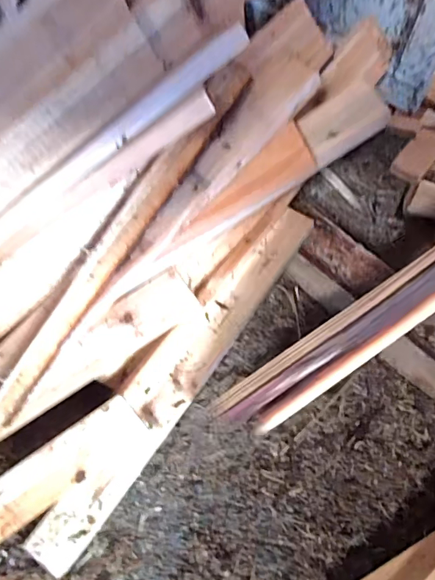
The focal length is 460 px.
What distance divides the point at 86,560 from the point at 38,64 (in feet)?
1.52

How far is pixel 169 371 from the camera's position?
0.51m

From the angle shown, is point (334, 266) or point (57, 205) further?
point (334, 266)

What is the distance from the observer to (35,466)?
0.43 m

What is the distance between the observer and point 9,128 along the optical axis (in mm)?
411

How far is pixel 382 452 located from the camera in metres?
0.52

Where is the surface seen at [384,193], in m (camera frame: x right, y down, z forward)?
(0.249, -0.135, 0.709)

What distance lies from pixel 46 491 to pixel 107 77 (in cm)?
39.4

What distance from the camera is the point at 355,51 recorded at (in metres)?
0.55

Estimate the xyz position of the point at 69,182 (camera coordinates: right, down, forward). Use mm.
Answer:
(-132, -92, 426)

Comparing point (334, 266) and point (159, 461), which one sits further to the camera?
point (334, 266)

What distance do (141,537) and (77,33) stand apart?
1.562 feet

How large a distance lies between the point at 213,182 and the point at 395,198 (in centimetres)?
36.4

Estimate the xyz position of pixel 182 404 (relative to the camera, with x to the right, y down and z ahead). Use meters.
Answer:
(-0.039, 0.132, 0.497)

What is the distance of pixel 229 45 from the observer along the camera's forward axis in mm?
416

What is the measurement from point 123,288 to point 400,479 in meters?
0.38

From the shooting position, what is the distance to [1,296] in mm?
457

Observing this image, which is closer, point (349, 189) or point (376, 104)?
point (376, 104)

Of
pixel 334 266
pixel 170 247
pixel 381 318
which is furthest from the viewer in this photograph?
pixel 334 266

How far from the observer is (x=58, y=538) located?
0.45 meters

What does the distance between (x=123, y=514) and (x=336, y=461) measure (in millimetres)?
248

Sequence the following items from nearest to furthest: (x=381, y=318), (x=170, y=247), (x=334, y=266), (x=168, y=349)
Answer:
(x=381, y=318), (x=170, y=247), (x=168, y=349), (x=334, y=266)

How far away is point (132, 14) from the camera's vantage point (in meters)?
0.42
